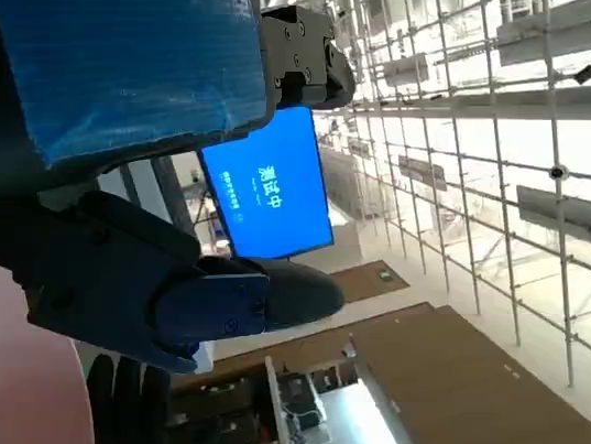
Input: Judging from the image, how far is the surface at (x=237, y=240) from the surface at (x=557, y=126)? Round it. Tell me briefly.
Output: roughly 2.4m
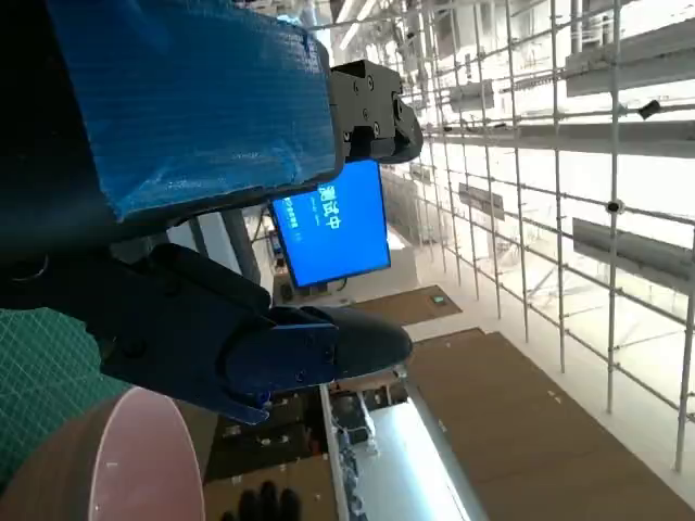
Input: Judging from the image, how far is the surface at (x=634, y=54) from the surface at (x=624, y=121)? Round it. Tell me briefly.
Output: roughly 0.4m
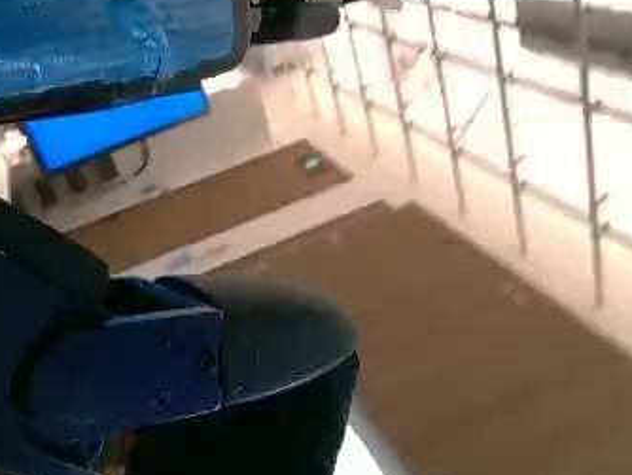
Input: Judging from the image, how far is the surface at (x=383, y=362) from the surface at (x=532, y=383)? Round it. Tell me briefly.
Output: roughly 0.5m
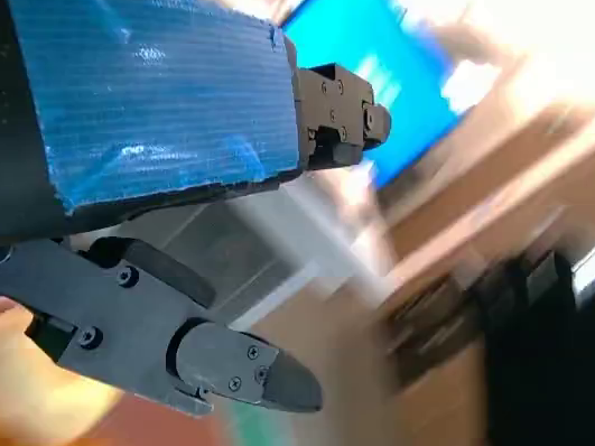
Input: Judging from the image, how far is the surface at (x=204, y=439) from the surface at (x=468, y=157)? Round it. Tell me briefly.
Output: roughly 4.2m
